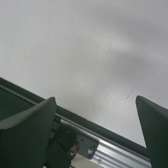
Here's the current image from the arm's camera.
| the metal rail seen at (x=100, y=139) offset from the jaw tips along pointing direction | 5.5 centimetres |
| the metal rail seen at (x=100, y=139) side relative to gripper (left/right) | Right |
